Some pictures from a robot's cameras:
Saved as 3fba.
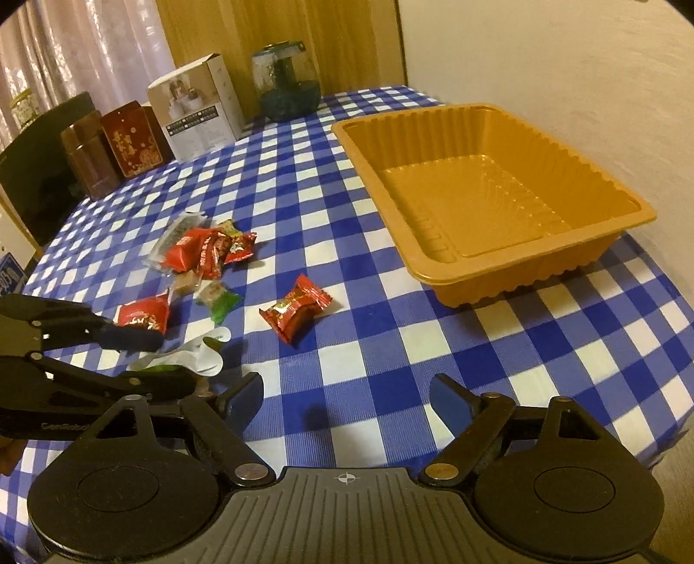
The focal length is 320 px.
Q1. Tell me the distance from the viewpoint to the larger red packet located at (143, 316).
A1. 23.9 centimeters.

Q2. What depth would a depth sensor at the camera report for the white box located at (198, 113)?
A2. 48.5 centimeters.

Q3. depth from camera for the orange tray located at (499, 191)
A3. 30.2 centimeters.

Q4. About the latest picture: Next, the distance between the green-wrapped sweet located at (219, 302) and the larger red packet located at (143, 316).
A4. 7.2 centimeters.

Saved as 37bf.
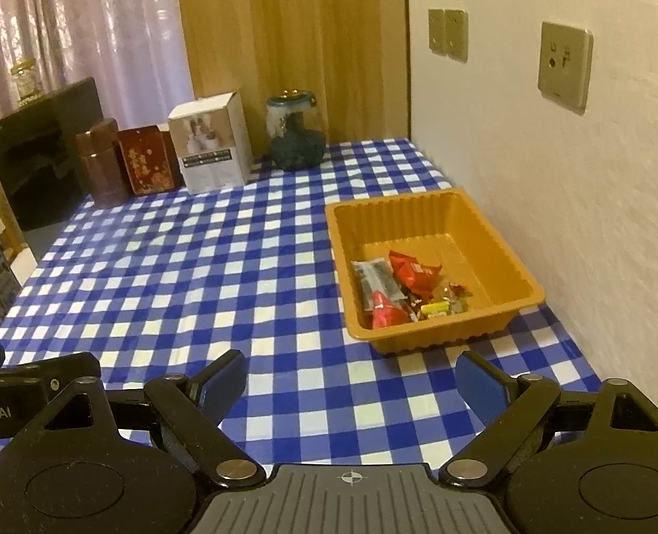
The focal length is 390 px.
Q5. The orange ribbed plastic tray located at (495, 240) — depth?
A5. 46.6 centimeters.

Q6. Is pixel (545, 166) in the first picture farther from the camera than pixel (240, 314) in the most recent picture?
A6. No.

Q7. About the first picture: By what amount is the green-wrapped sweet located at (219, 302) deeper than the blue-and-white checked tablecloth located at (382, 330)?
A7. 3.3 centimeters.

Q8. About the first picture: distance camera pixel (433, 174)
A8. 34.3 centimeters.

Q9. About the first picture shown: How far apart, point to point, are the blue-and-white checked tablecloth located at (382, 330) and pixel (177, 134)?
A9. 56.8 centimeters.

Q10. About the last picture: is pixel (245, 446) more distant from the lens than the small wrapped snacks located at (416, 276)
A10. No.

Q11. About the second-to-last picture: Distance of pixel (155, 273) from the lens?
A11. 31.9 centimeters.

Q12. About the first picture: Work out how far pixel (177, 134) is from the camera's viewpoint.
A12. 50.6 centimeters.

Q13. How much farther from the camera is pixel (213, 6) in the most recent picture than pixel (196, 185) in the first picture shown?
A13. 23.6 centimeters.

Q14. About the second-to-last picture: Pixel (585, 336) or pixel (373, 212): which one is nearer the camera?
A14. Pixel (585, 336).

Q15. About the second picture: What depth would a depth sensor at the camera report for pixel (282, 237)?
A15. 64.4 centimeters.

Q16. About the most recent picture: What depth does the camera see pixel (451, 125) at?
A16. 68.1 centimeters.

